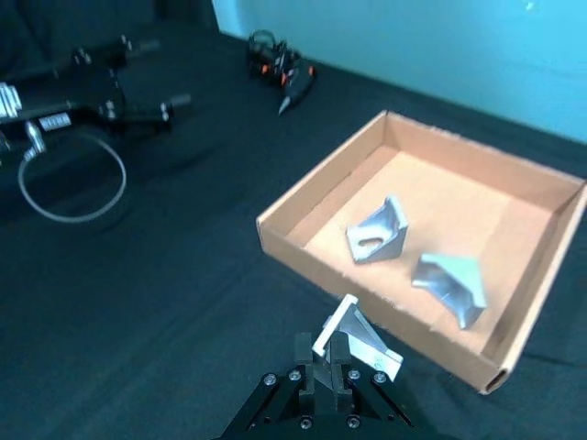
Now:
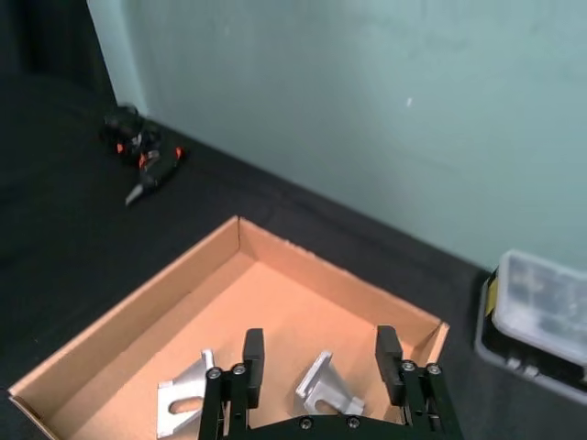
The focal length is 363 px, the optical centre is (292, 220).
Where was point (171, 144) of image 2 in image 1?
[304, 63]
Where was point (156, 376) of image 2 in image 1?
[340, 226]
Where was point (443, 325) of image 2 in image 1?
[586, 187]
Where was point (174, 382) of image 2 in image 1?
[359, 226]
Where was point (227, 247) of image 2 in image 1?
[376, 138]
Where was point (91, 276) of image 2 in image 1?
[268, 164]
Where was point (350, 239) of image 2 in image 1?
[480, 134]
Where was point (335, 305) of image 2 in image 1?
[475, 182]
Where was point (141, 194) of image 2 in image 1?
[289, 105]
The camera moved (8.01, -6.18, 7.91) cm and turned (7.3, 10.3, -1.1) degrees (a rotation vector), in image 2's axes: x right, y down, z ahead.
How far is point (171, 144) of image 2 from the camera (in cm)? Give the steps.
Same point in image 1: (304, 63)
Lens distortion: small
Corrected for the turn = (304, 63) rotated by (-7.3, -10.3, 1.1) degrees = (242, 114)
Shift in x = 242 − 171 = 71 px
Pixels from centre = 242 − 292 = -50 px
Depth = (focal length × move right − pixels from centre × move ahead) / shift = (363 × 8.01 − (-50) × 7.91) / 71 = (2907.63 − (-395.5)) / 71 = 3303.13 / 71 = 46.5 cm
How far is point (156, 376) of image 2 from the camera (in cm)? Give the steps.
Same point in image 1: (340, 226)
Lens distortion: small
Corrected for the turn = (340, 226) rotated by (-7.3, -10.3, 1.1) degrees = (274, 273)
Shift in x = 274 − 156 = 118 px
Pixels from centre = 274 − 292 = -18 px
Depth = (focal length × move right − pixels from centre × move ahead) / shift = (363 × 8.01 − (-18) × 7.91) / 118 = (2907.63 − (-142.38)) / 118 = 3050.01 / 118 = 25.8 cm
